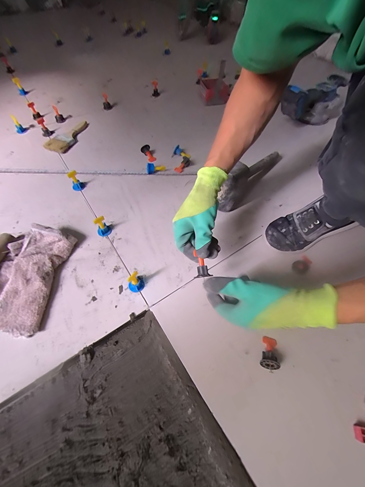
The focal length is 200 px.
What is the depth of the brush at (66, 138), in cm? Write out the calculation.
Edge pixels: (43, 147), (89, 124)
True size across the view ~ 17.8 cm
Size in the image = sqrt((89 - 43)**2 + (147 - 124)**2) = 51 px
Distance from the camera = focal length * true size / size in the image = 200 * 17.8 / 51 = 69.8 cm
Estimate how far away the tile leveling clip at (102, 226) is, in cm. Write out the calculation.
Edge pixels: (98, 216), (106, 236)
True size across the view ~ 5.2 cm
Size in the image = sqrt((106 - 98)**2 + (236 - 216)**2) = 22 px
Distance from the camera = focal length * true size / size in the image = 200 * 5.2 / 22 = 47.3 cm
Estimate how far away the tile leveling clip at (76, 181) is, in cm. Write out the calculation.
Edge pixels: (68, 171), (81, 190)
True size across the view ~ 6.4 cm
Size in the image = sqrt((81 - 68)**2 + (190 - 171)**2) = 23 px
Distance from the camera = focal length * true size / size in the image = 200 * 6.4 / 23 = 55.7 cm
